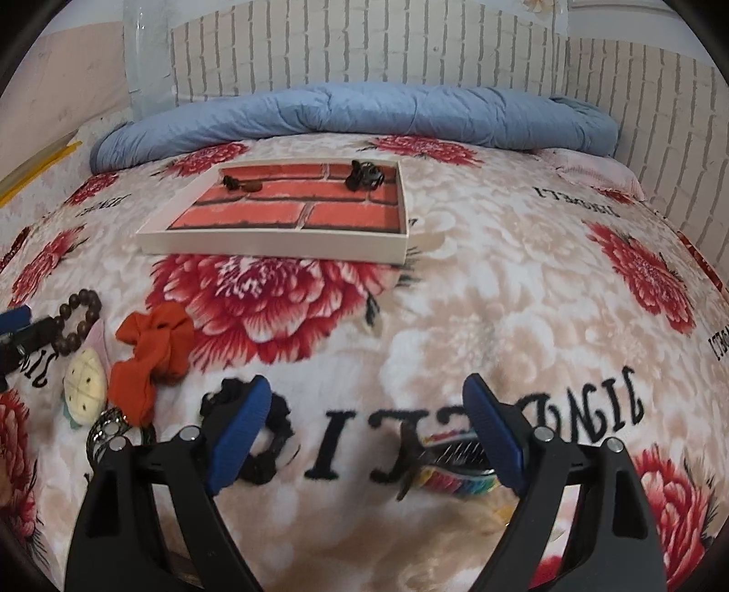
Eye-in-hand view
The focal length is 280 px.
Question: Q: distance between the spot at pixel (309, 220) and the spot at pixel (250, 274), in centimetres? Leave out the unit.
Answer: 11.3

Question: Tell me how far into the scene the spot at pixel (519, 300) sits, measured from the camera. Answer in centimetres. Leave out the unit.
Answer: 23.4

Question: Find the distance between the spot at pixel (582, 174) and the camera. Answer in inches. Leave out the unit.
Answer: 22.8

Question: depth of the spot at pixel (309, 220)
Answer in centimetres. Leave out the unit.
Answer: 32.8

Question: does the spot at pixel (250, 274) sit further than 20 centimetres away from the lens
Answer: yep

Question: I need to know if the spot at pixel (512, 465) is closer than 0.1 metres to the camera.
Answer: yep

